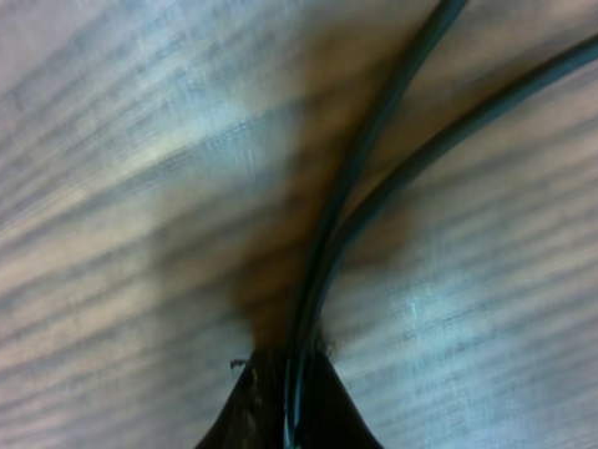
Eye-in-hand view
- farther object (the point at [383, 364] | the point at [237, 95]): The point at [383, 364]
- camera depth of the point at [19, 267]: 91 millimetres
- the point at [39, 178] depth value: 83 millimetres
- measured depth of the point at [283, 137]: 78 millimetres
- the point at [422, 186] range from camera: 81 millimetres
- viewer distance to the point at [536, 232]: 84 millimetres
